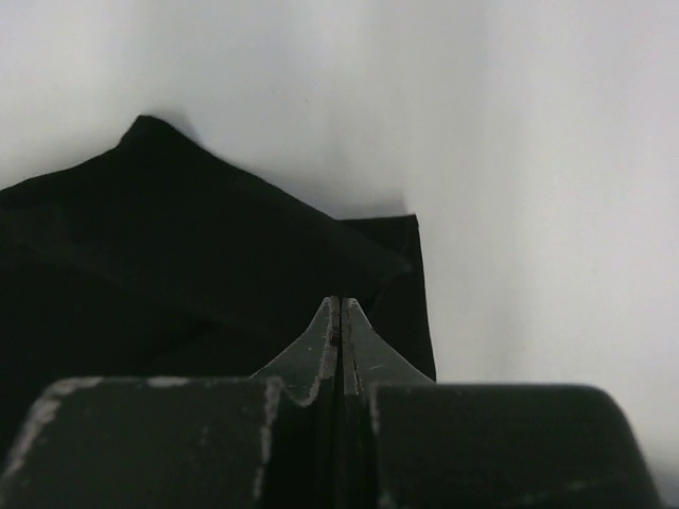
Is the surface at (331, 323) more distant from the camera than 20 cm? No.
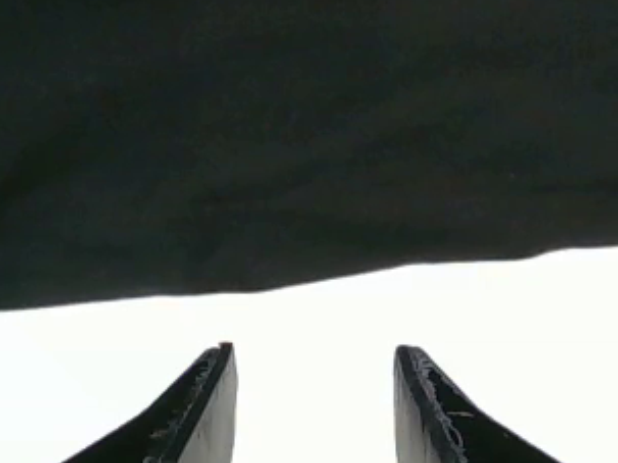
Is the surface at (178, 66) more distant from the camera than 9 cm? Yes.
